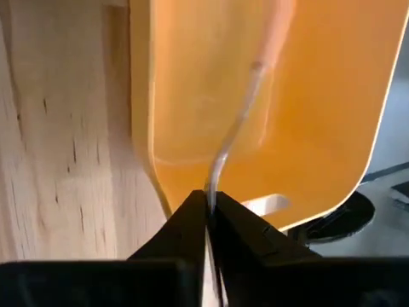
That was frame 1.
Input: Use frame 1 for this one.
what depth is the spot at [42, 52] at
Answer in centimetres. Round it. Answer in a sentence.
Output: As far as I can tell, the spot at [42, 52] is 13 cm from the camera.
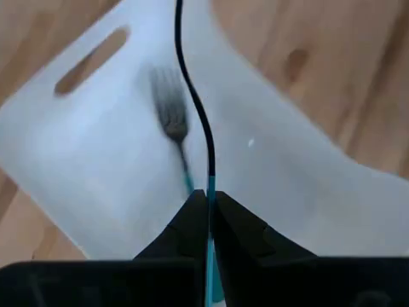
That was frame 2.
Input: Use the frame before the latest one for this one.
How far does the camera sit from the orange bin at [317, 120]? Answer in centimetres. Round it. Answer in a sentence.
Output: The depth at the orange bin at [317, 120] is 20 cm.
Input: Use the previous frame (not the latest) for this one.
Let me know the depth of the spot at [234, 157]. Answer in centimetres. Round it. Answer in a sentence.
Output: The camera is separated from the spot at [234, 157] by 21 cm.
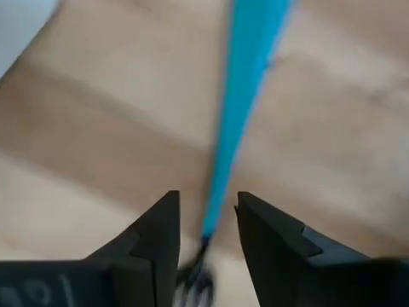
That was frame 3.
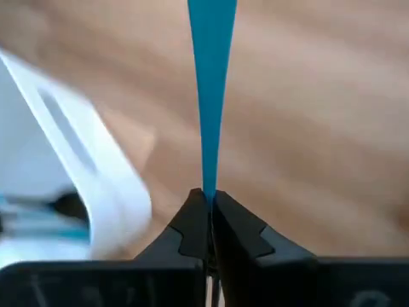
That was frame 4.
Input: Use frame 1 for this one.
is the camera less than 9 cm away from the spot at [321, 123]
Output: No.
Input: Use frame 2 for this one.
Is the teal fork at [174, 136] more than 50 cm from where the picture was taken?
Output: No.
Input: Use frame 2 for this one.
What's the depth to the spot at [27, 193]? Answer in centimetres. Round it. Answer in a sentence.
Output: From the lens, the spot at [27, 193] is about 20 cm away.
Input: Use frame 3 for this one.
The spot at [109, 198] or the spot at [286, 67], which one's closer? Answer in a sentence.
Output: Of the two, the spot at [286, 67] and the spot at [109, 198], the one nearest the camera is the spot at [286, 67].
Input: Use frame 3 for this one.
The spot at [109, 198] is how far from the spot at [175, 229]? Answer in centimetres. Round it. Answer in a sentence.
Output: Taking depth into account, the spot at [175, 229] and the spot at [109, 198] are 5 cm apart.
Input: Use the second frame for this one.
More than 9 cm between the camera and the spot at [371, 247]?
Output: Yes.
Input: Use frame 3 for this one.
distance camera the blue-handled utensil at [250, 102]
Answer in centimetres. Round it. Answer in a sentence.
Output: The range from the camera to the blue-handled utensil at [250, 102] is 10 cm.
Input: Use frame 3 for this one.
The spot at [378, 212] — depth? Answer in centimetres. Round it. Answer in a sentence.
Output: From the lens, the spot at [378, 212] is about 11 cm away.
